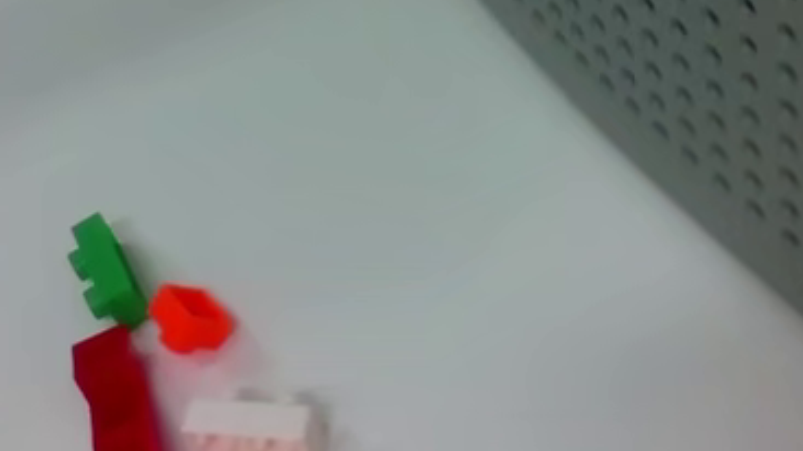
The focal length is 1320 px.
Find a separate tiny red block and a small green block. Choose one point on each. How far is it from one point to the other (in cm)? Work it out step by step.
Separate tiny red block: at (193, 322), depth ≈ 33.7 cm
Small green block: at (117, 298), depth ≈ 35.2 cm
Gap across the image ≈ 2.2 cm
Depth gap = 35.2 − 33.7 = 1.5 cm
Straight-line distance = √(gap across the image² + depth gap²) = √(2.2² + 1.5²) = 2.7 cm
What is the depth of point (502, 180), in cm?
35.5
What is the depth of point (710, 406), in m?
0.29
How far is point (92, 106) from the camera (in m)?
0.42
